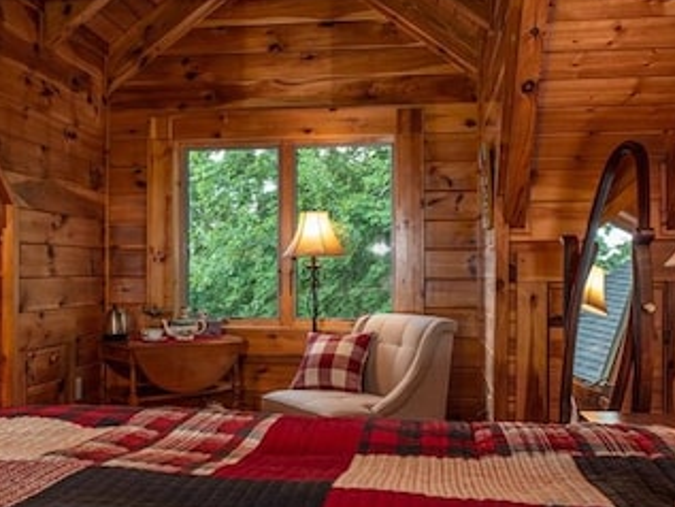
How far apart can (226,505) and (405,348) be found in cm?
239

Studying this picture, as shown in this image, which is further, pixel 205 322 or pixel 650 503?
pixel 205 322

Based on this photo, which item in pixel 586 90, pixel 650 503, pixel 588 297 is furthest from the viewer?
pixel 588 297

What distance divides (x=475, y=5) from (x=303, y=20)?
1.06m

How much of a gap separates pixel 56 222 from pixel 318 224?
148 cm

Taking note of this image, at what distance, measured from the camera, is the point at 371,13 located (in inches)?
170

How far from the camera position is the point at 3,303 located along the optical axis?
3.29m

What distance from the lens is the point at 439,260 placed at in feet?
14.0

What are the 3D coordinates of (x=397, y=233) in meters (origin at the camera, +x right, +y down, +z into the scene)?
(0.36, -0.12, 4.30)

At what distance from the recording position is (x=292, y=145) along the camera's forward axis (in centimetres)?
443

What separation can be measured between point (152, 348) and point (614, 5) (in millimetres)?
2858

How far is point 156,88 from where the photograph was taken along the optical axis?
14.6 ft

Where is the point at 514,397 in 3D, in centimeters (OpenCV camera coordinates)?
(89, 73, 356)

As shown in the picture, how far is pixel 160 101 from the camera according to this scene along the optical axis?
14.6 feet

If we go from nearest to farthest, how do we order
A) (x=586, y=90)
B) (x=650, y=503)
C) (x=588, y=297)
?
(x=650, y=503) → (x=586, y=90) → (x=588, y=297)

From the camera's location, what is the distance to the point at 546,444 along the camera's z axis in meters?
1.43

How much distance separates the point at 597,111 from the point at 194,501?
280 cm

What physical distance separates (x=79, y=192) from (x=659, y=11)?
3.18 metres

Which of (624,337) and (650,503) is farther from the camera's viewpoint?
(624,337)

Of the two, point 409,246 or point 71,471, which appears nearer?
point 71,471

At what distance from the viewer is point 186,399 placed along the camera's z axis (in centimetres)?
419

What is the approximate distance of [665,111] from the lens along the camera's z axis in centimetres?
325

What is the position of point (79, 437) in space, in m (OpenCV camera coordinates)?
(-0.54, 0.38, 1.41)
